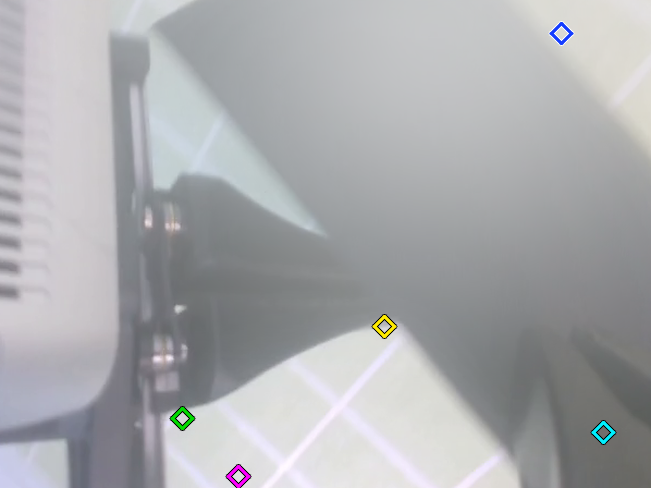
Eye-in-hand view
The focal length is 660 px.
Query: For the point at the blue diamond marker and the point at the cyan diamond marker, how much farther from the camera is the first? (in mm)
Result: 100
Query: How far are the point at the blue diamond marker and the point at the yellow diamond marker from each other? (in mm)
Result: 102
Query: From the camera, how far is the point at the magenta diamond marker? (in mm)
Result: 266
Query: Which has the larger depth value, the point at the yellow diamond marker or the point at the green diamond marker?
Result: point at the green diamond marker
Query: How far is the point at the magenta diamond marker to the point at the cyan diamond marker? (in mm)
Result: 210
